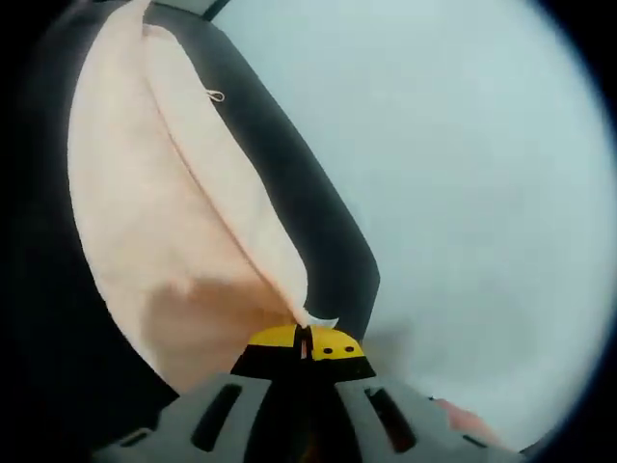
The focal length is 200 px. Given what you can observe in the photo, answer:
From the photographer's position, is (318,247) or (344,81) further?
(344,81)

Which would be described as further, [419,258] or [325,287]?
[419,258]

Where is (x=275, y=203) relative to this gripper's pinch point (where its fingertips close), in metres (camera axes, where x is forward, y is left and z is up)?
(0.139, 0.054, 0.093)

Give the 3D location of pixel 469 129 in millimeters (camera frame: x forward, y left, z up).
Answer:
(290, -346, 217)

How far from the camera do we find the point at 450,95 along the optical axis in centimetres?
28.5

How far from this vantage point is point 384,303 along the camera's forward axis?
0.51 metres

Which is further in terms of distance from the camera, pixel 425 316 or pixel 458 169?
pixel 425 316

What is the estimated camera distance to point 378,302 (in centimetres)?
52.0

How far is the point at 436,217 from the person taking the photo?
1.270 feet

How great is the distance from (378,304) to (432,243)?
22.9 cm

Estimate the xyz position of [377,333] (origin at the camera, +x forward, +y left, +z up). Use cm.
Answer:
(54.8, -21.8, -31.7)

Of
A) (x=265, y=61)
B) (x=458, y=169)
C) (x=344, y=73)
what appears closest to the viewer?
(x=458, y=169)

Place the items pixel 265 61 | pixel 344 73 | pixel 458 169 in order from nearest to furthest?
pixel 458 169 → pixel 344 73 → pixel 265 61

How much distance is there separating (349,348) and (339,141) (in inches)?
17.94

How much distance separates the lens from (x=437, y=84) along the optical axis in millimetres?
290

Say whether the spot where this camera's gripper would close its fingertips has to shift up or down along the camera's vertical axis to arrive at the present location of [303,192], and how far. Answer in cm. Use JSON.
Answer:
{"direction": "up", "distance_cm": 12.1}

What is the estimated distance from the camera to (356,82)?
0.38m

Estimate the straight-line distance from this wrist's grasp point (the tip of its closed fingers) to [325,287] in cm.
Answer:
14.6

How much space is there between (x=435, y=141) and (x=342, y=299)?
0.37 meters

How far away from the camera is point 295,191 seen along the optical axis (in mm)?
324

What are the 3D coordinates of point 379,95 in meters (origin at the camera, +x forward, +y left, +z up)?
(0.366, -0.163, 0.305)

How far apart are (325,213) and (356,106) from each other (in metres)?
0.27

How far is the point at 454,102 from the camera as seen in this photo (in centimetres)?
28.6

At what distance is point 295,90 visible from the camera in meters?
0.45

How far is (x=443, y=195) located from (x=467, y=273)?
20.1 cm

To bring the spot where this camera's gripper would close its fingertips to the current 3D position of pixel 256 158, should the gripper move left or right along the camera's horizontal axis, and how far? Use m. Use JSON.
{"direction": "left", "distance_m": 0.085}

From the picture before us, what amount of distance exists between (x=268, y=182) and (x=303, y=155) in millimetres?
179
